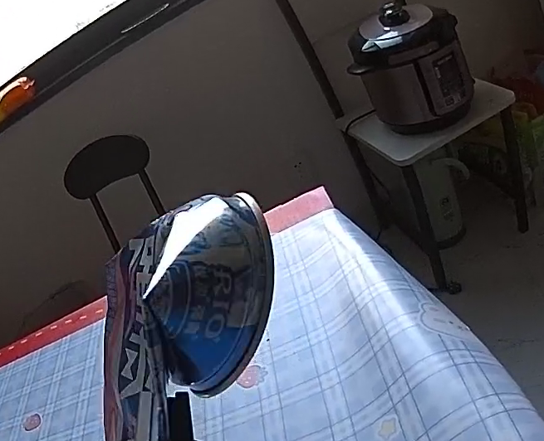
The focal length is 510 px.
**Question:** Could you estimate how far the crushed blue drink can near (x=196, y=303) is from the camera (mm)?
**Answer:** 113 mm

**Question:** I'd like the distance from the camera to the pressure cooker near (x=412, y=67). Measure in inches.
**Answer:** 42.9 in

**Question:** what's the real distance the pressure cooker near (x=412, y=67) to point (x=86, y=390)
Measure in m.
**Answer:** 0.943 m

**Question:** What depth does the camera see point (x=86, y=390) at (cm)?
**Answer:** 50.7 cm

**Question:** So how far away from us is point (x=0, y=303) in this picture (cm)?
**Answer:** 142.0 cm

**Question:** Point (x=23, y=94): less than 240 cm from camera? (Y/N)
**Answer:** Y

